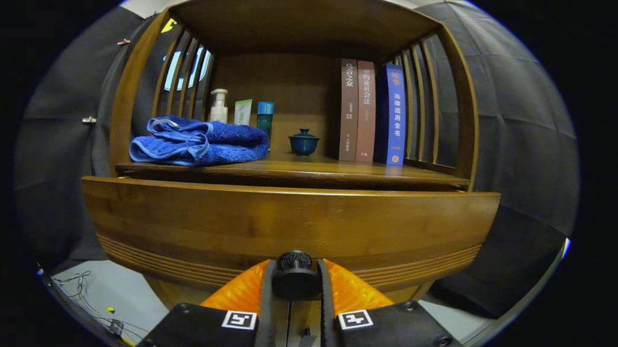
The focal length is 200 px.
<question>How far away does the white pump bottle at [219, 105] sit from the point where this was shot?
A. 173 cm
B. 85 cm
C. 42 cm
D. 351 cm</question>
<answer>C</answer>
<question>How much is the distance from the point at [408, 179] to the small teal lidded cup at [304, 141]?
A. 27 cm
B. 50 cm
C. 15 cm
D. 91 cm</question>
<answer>A</answer>
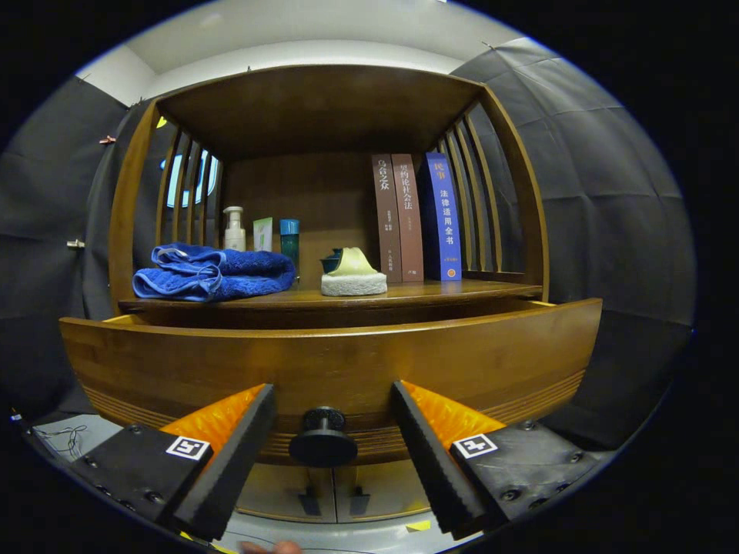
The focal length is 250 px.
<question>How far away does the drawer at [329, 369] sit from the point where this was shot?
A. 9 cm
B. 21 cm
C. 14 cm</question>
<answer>C</answer>
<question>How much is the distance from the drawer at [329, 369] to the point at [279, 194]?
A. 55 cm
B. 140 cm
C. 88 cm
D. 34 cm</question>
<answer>A</answer>
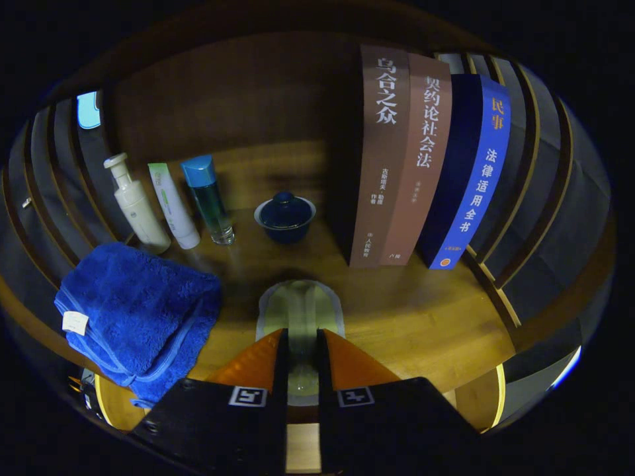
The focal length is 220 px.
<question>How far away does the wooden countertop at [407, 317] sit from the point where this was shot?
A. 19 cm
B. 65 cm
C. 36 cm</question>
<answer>A</answer>
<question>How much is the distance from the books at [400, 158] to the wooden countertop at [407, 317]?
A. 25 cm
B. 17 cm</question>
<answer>B</answer>
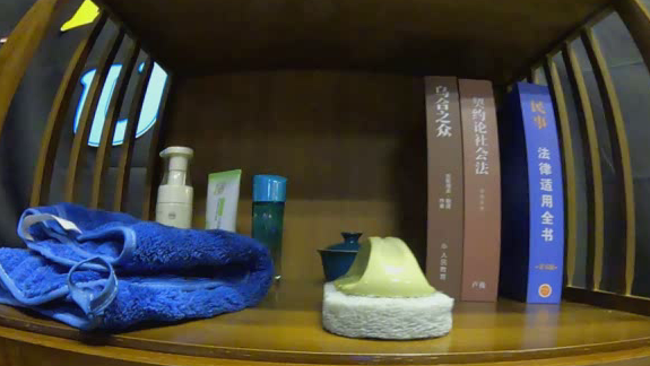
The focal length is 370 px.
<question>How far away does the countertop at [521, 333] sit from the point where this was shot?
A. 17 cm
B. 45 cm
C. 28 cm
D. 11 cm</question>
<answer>A</answer>
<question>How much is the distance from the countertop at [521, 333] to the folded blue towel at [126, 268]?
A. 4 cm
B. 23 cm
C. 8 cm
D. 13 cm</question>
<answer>B</answer>
